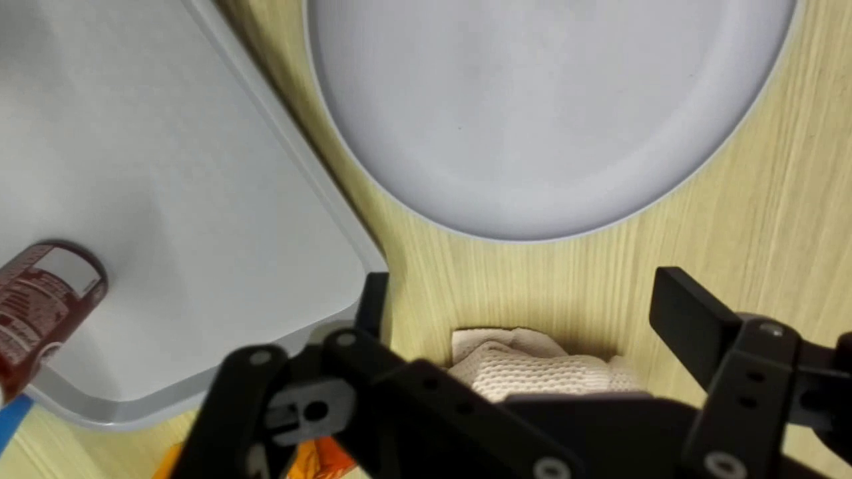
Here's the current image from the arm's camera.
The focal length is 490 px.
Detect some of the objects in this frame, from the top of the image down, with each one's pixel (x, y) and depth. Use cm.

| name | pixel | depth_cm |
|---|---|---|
| gray round plate | [536, 120] | 30.1 |
| gray plastic tray | [145, 136] | 29.5 |
| dark red can | [48, 289] | 29.3 |
| beige cloth | [496, 364] | 35.2 |
| blue object | [11, 416] | 37.6 |

